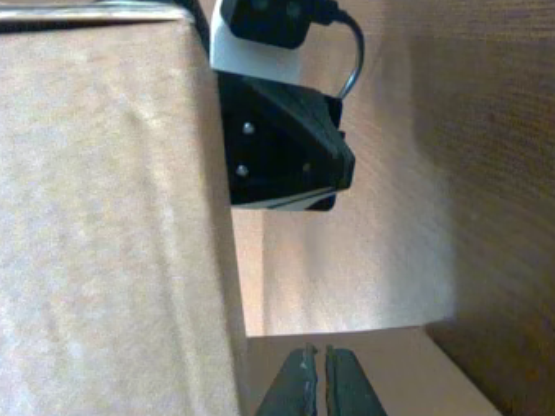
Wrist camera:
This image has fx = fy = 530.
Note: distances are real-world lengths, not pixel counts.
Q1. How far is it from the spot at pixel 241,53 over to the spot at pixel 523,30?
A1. About 14.0 cm

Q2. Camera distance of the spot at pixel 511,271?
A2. About 20.1 cm

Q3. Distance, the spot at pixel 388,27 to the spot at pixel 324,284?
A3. About 27.2 cm

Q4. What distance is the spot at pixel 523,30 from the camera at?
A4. About 18.3 cm

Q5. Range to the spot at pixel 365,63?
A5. About 36.3 cm

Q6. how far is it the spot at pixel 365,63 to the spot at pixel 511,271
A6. About 20.7 cm

